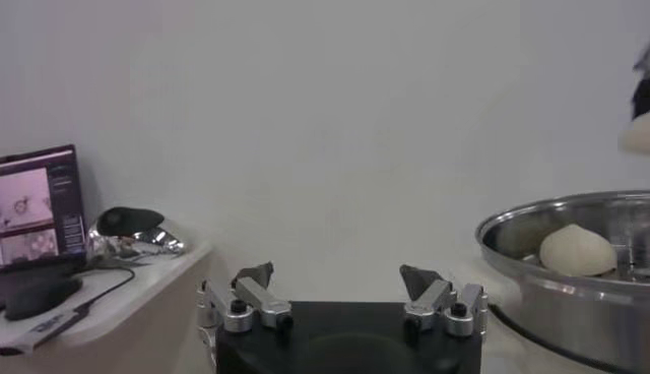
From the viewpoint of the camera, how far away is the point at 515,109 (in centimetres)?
64.2

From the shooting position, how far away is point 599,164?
0.645 meters

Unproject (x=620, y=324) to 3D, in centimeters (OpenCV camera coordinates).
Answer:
(21.1, 9.8, 23.8)

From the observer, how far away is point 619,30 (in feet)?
1.993

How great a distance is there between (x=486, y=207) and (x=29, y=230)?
96.1 centimetres

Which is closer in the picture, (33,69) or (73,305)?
(73,305)

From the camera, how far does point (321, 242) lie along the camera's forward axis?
2.302 ft

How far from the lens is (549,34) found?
618mm

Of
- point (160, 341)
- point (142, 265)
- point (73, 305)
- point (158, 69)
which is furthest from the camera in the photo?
point (160, 341)

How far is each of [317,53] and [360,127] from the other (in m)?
0.168

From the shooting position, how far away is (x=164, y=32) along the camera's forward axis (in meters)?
0.673

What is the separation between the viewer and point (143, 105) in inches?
27.28

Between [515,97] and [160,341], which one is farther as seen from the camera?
[160,341]

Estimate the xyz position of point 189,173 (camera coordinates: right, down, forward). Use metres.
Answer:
(-0.289, -0.032, 0.702)

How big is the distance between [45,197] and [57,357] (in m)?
0.389

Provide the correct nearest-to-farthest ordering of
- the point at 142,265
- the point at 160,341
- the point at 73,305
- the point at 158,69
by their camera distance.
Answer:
the point at 73,305, the point at 142,265, the point at 158,69, the point at 160,341

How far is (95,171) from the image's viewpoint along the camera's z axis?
717mm

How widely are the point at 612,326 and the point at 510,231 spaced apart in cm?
20.6

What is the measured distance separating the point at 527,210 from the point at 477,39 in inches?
14.29

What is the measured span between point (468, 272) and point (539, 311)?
0.249 feet

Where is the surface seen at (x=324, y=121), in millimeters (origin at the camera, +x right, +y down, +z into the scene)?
(-4, -134, 670)

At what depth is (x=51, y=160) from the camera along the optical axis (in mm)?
703

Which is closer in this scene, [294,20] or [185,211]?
[294,20]
